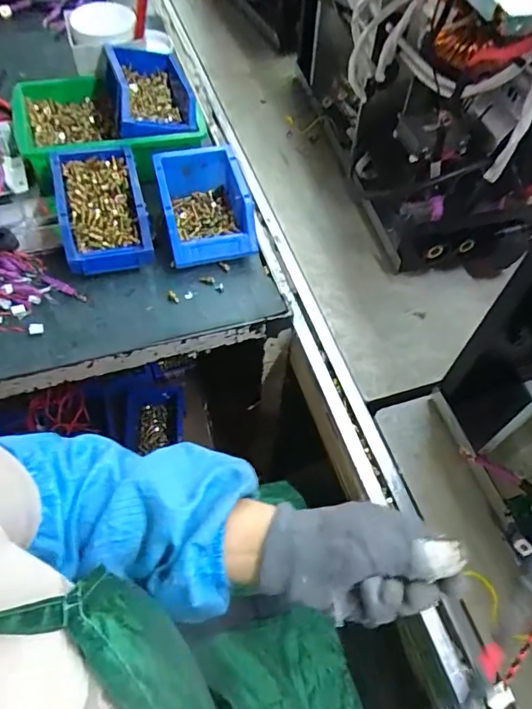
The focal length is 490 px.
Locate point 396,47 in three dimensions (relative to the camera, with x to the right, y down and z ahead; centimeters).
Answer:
(16.3, -38.2, 61.3)

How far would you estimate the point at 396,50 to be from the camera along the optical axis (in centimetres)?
61.7

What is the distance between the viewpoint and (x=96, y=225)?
600 millimetres

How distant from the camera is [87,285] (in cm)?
61.2

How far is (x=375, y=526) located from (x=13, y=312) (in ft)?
1.54

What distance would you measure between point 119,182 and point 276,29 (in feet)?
1.98

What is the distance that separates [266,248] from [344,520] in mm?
441

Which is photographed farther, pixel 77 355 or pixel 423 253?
pixel 423 253

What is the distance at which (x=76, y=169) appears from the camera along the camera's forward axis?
62.9 cm

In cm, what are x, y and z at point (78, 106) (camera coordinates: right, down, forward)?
(-27.6, -36.4, 72.4)

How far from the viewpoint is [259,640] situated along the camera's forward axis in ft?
1.56

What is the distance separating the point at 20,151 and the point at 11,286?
192 mm

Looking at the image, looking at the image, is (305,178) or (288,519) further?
(305,178)

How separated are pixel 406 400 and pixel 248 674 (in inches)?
12.73

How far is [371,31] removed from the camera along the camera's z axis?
1.974ft

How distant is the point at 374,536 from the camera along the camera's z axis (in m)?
0.33

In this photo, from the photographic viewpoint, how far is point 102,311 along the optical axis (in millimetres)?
597

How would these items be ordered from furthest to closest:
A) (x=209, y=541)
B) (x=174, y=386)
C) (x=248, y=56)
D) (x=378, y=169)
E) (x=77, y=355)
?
(x=248, y=56)
(x=174, y=386)
(x=378, y=169)
(x=77, y=355)
(x=209, y=541)

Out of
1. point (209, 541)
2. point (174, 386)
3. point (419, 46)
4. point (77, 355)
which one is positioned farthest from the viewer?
point (174, 386)

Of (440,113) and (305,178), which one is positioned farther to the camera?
(305,178)

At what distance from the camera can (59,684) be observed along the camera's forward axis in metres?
0.22

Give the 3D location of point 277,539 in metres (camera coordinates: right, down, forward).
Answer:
(0.008, 0.126, 0.335)

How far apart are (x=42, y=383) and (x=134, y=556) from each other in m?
0.29
